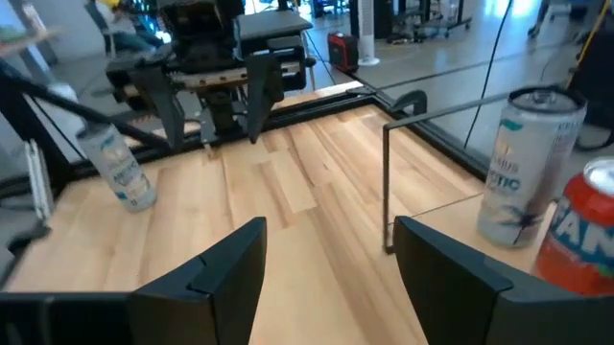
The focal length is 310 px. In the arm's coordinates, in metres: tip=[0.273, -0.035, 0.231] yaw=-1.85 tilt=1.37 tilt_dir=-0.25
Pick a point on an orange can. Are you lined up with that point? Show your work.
Orange can: at (574, 263)
Going straight down, the gripper lands: below the image
Gap right in the image ≈ 0.182 m
Gap up in the image ≈ 0.086 m
Image right, in the arm's axes = (cos(yaw), sin(yaw)) = (cos(-1.85), sin(-1.85)) = (-0.276, -0.961)
Image up, in the arm's axes = (-sin(yaw), cos(yaw)) = (0.961, -0.276)
Move = gap right × image right + gap up × image up = 0.182 × (-0.276, -0.961) + 0.086 × (0.961, -0.276) = (0.032, -0.199) m
Goal = tip + move = (0.273, -0.035) + (0.032, -0.199) = (0.305, -0.234) m
Length of the move = √(0.032² + (-0.199)²) = 0.202 m
Lined up (within 0.02 m)? 0.202 ≥ 0.02, so no
